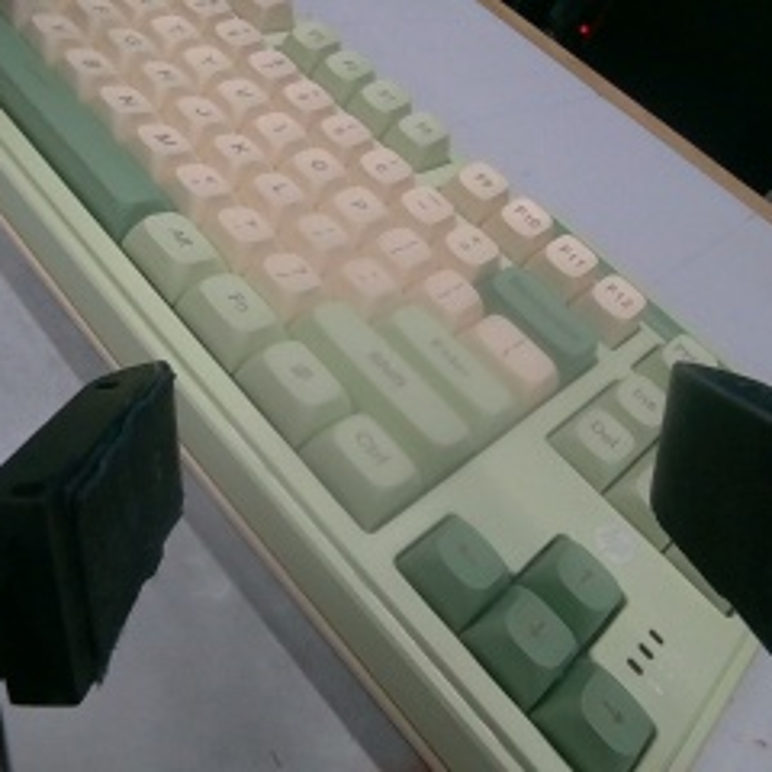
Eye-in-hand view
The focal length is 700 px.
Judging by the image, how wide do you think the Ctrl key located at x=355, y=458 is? 0.8 in
